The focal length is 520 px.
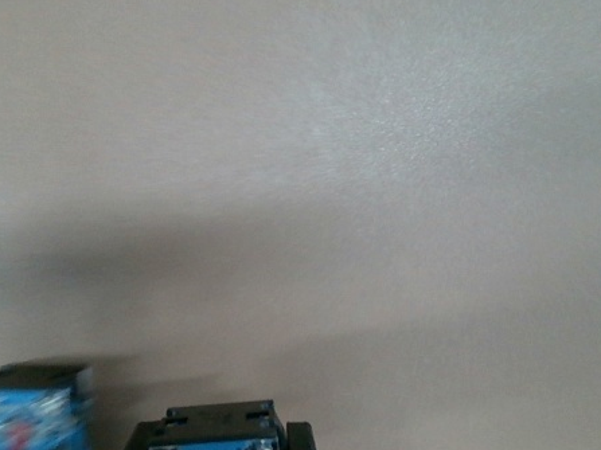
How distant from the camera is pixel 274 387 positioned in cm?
20.1

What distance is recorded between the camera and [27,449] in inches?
6.61

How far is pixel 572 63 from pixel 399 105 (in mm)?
65

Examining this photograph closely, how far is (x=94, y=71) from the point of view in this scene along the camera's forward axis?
0.19 meters

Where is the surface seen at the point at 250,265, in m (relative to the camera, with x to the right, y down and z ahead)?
(-0.019, 0.015, 0.197)

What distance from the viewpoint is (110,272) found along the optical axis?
0.630ft

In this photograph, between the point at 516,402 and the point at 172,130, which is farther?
the point at 516,402

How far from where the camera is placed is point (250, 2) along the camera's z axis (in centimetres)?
19.0

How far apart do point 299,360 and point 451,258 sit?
0.07m

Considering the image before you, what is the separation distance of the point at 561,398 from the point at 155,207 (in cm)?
17.8

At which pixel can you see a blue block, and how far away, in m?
[27, 427], 0.168 m

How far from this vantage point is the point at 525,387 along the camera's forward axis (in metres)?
0.21

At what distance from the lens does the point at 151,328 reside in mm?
195

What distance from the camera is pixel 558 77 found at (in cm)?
20.3

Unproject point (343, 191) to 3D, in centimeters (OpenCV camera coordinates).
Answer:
(1.6, -1.2, 19.9)

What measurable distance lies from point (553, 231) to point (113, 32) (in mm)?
180
